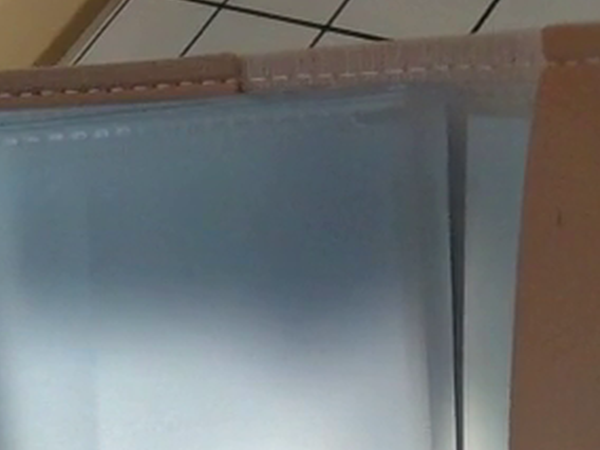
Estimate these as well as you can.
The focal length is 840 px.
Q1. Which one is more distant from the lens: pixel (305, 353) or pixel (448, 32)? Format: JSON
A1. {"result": "pixel (448, 32)"}

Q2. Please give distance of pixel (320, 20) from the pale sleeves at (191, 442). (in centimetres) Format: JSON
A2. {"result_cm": 47.7}

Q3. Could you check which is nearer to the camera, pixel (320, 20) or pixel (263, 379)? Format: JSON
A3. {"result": "pixel (263, 379)"}

